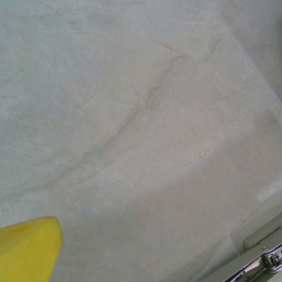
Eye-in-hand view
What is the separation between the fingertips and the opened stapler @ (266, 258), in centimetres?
approx 15.8 cm
